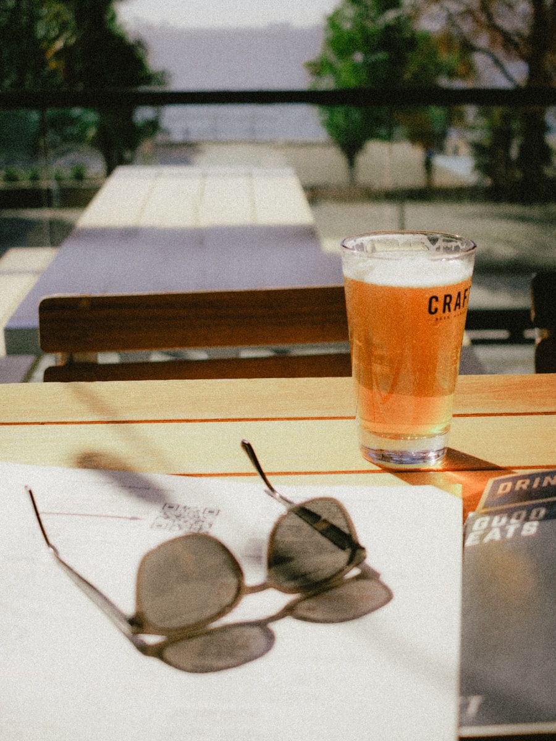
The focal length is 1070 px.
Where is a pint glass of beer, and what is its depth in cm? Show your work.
Location: (406, 338)
Edge pixels: (401, 467), (408, 232)
Size in pixels = √((408 − 401)² + (467 − 232)²) = 235 px
Real size ≈ 14.5 cm
Distance = focal length × real size ÷ size in pixels = 1070 × 14.5 ÷ 235 = 66.0 cm
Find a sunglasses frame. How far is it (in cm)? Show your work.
Location: (197, 630)
Edge pixels: (96, 603), (363, 547)
Size in pixels = √((363 − 96)² + (603 − 547)²) = 273 px
Real size ≈ 13.9 cm
Distance = focal length × real size ÷ size in pixels = 1070 × 13.9 ÷ 273 = 54.5 cm
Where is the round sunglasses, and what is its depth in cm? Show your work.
Location: (220, 585)
Edge pixels: (107, 615), (362, 559)
Size in pixels = √((362 − 107)² + (615 − 559)²) = 261 px
Real size ≈ 13.4 cm
Distance = focal length × real size ÷ size in pixels = 1070 × 13.4 ÷ 261 = 54.9 cm
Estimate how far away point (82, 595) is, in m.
0.54
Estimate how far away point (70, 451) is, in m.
0.70
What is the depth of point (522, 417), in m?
0.75
